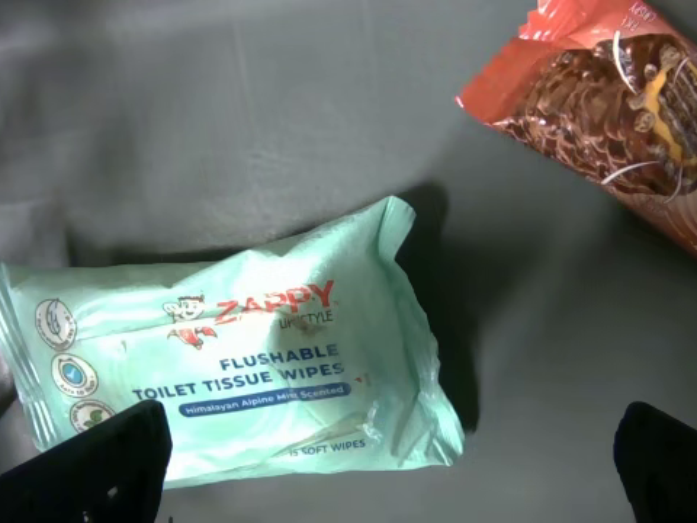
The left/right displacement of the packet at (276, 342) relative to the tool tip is 2.9 cm to the left.
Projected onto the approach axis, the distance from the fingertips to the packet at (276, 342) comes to 3.1 cm.
